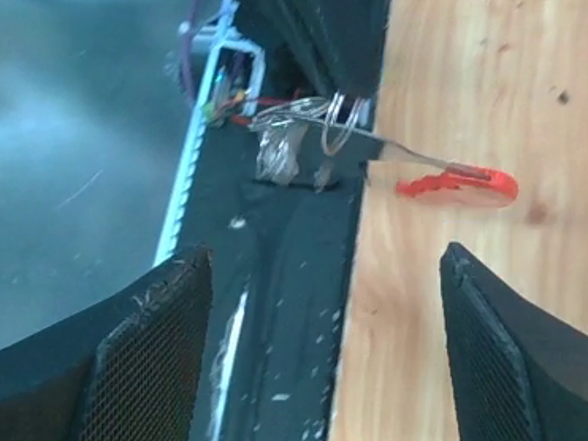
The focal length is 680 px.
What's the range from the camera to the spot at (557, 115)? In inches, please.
About 17.9 in.
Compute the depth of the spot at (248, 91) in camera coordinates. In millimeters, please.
About 508 mm.
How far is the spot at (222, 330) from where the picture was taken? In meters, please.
About 0.444 m.
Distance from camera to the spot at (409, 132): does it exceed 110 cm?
No.
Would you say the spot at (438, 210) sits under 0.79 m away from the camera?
Yes.
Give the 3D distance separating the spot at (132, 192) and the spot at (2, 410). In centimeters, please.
About 44.0 cm.
